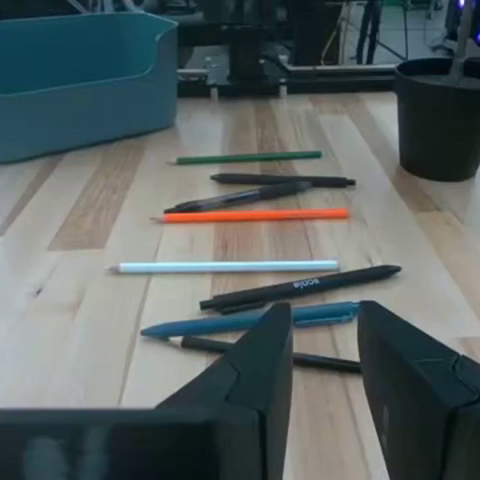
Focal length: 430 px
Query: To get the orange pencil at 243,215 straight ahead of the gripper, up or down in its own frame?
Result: You'd move down.
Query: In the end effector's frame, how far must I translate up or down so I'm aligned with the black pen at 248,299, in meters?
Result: The TCP, moving up or down in the gripper's own frame to center on the black pen at 248,299, needs to go 0.083 m down.
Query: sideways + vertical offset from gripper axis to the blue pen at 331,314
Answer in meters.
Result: To line the gripper up with the blue pen at 331,314 in its own frame, it should move 0.020 m to the right and 0.087 m down.
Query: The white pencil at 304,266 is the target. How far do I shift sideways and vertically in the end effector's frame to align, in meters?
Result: It's 0.004 m to the right and 0.074 m down.
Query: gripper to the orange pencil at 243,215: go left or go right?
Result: The answer is left.
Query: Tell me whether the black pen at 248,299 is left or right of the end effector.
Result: Left for the black pen at 248,299.
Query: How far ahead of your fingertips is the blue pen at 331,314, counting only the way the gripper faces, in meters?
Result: 0.151 m from the fingertips.
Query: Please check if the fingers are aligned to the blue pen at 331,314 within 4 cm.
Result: no
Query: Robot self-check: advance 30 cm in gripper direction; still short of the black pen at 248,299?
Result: no
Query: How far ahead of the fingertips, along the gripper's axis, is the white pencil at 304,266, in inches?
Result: I'd say 7.9 in.
